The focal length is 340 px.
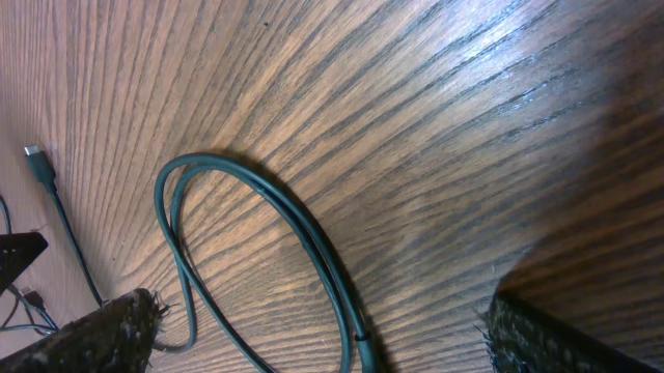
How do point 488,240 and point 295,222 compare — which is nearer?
point 488,240

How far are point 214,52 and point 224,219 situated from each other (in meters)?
0.074

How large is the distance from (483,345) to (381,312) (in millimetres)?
35

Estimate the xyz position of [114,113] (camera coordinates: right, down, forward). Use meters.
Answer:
(-0.116, -0.039, 0.180)

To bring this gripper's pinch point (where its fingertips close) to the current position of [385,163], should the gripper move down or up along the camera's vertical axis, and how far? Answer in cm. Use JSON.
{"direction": "up", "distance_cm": 4.1}

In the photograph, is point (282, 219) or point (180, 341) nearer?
point (282, 219)

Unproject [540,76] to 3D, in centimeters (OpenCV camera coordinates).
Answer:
(4.5, -2.3, 7.2)

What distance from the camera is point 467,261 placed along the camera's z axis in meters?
0.097

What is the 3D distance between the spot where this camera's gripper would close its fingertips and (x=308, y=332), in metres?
0.067

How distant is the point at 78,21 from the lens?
16.7 cm

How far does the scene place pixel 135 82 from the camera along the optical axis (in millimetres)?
158

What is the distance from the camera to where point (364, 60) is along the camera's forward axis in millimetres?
92

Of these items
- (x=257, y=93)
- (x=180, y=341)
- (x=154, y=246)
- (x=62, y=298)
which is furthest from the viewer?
(x=62, y=298)

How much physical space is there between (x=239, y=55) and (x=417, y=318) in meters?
0.110

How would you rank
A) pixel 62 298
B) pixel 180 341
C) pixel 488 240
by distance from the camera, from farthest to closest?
1. pixel 62 298
2. pixel 180 341
3. pixel 488 240

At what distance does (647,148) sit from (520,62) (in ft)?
0.098

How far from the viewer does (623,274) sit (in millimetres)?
76

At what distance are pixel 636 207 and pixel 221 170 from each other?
0.433ft

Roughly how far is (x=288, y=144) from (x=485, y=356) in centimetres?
9.4

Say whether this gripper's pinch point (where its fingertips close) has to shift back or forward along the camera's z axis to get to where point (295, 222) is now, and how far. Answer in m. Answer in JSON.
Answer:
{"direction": "forward", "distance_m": 0.032}

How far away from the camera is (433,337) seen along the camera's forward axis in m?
0.114

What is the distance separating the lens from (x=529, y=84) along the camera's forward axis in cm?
7.3

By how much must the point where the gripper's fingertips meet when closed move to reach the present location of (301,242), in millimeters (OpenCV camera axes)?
(-10, -13, 35)

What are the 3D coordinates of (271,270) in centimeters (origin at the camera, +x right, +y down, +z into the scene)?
(-2.6, 3.9, 15.1)

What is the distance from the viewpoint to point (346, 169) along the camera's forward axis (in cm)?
10.8

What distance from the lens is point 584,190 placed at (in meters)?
0.074

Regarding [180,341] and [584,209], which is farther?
[180,341]
